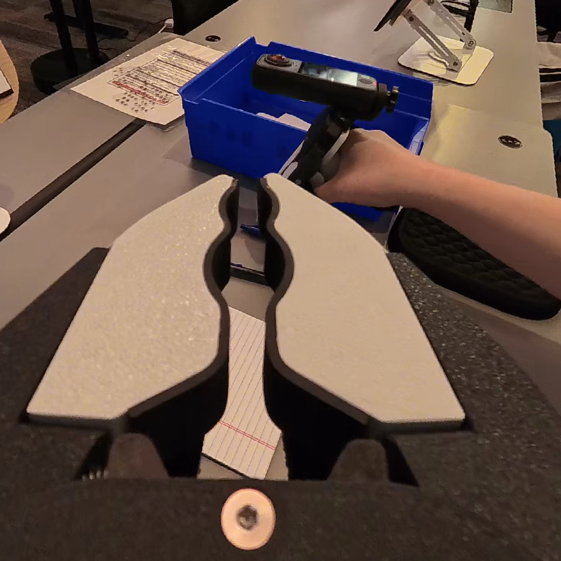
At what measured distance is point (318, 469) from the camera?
367 millimetres

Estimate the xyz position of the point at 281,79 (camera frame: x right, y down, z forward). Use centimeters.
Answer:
(-0.1, -18.1, 36.8)

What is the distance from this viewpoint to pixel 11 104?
0.403m

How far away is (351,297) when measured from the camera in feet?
0.287

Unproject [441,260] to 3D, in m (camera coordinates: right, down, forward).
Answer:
(0.169, -0.029, 0.494)

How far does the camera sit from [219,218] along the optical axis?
105 millimetres

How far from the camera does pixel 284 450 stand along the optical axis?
37.3 cm

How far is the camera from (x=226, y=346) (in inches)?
3.08

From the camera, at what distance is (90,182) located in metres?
0.535

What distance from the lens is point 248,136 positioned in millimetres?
519

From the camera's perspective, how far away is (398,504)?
0.057 m
